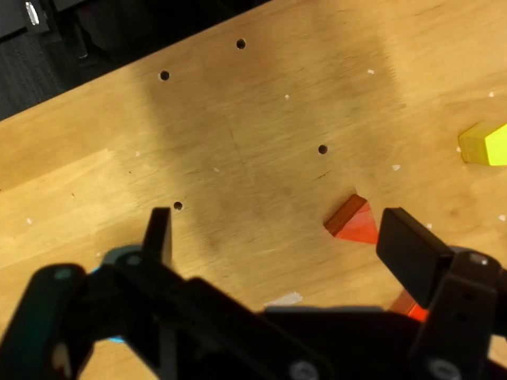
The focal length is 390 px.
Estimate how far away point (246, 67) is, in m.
0.383
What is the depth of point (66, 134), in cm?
40.0
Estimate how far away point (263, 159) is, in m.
0.399
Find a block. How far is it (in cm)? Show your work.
Position in the image: (493, 143)
Endpoints: (494, 124), (494, 165)
Span in pixels = 165 − 124 = 41 px
Real span ≈ 3.8 cm
Distance = focal length × real span ÷ span in pixels = 390 × 3.8 ÷ 41 = 36.1 cm
